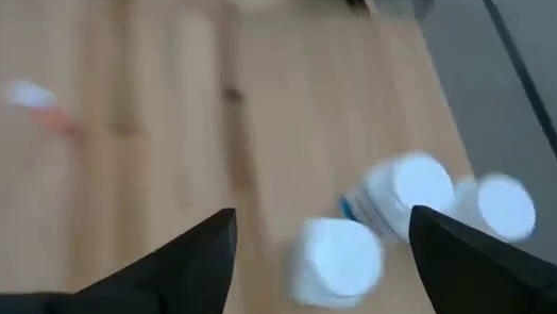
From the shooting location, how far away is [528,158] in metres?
1.453

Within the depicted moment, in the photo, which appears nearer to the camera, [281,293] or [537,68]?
[281,293]

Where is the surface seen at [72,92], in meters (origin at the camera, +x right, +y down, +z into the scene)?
(-0.254, -0.080, 0.437)

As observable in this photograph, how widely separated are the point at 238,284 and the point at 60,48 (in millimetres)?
377

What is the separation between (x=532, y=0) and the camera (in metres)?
1.855

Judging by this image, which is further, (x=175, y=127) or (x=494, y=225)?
(x=175, y=127)

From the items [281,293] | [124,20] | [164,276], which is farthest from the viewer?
[124,20]

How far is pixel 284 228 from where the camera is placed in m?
0.261

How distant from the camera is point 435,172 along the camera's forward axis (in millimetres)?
208

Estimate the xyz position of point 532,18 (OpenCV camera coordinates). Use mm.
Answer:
(1352, -737, 1802)

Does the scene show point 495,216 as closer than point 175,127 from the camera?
Yes

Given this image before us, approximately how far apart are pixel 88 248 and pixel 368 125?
31.5 centimetres

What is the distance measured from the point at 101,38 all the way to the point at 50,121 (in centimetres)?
13.4

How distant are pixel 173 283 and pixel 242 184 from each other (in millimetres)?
364

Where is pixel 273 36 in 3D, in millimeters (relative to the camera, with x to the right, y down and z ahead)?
(-4, -113, 331)

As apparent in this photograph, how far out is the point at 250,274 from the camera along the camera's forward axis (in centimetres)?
38.5

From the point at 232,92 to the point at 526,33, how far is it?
193.9 centimetres

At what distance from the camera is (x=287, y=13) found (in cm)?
34.5

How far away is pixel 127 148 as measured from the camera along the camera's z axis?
420mm

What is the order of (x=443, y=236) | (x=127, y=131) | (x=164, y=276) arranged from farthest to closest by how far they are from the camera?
(x=127, y=131) → (x=443, y=236) → (x=164, y=276)

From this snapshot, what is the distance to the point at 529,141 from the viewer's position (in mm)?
1490

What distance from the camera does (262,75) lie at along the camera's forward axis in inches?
12.30

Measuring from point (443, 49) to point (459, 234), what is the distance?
180.3cm
